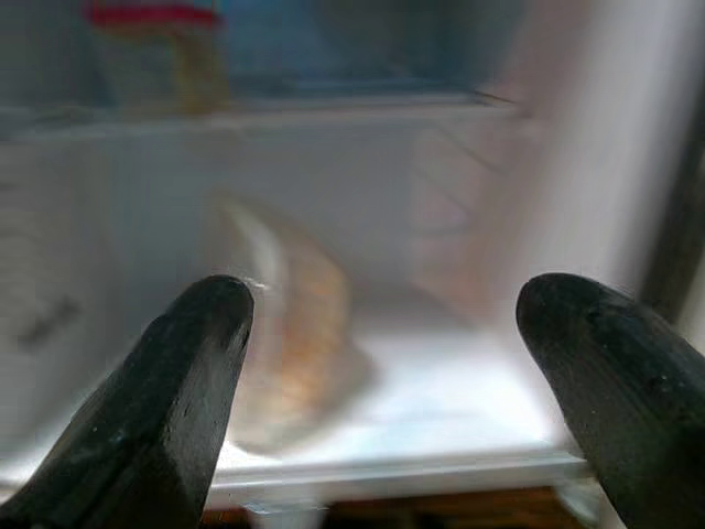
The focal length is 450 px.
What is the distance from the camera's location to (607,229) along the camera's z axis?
19.1 cm

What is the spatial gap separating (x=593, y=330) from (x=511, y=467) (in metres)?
0.211

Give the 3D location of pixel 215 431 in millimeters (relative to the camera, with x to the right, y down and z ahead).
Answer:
(-24, 29, 74)

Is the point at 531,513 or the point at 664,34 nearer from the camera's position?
the point at 664,34

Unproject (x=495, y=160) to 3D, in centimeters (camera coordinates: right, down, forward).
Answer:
(9.4, -6.7, 29.9)

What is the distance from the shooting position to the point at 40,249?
0.332 metres

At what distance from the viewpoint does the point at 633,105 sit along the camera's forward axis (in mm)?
168

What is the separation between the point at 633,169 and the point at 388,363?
20.8 cm

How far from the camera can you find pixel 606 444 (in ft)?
0.235

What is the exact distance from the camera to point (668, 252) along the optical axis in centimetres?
16.2

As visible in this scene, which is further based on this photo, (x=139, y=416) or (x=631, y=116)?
(x=631, y=116)

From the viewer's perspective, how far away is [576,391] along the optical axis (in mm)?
80

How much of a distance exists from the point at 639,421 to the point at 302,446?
0.232m

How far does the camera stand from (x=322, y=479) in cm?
24.7

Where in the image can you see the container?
(286, 321)

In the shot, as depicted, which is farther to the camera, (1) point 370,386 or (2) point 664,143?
(1) point 370,386

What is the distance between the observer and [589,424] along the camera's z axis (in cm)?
7.6
